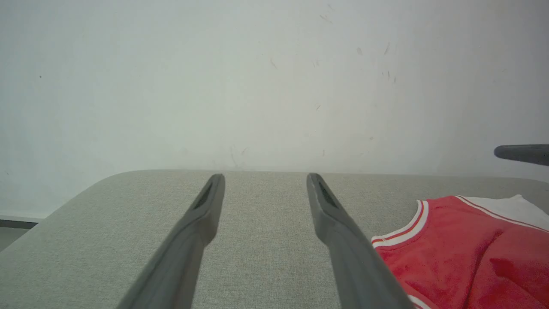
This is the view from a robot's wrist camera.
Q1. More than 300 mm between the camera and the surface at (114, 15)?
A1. yes

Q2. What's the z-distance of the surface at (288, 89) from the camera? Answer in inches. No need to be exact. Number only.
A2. 21

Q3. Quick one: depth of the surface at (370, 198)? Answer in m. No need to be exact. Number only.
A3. 0.37

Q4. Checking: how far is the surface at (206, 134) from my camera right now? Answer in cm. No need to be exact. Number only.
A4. 61

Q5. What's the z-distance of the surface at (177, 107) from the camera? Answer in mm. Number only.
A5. 577

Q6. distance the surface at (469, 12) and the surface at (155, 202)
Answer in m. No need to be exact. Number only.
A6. 0.77

